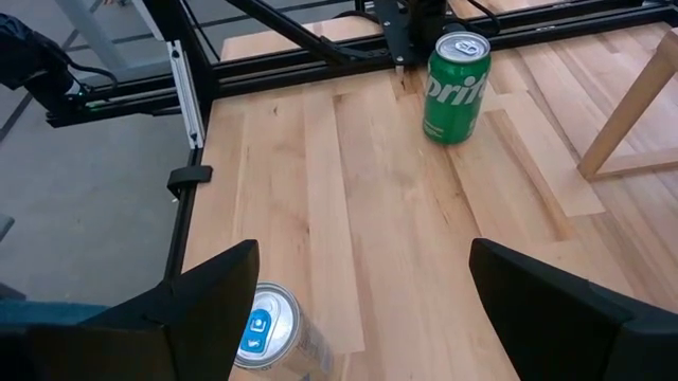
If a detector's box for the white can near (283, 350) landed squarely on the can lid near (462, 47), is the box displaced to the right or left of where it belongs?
right

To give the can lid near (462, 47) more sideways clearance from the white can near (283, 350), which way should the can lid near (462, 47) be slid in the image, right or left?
right

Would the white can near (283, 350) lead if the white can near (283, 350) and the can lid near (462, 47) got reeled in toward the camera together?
yes

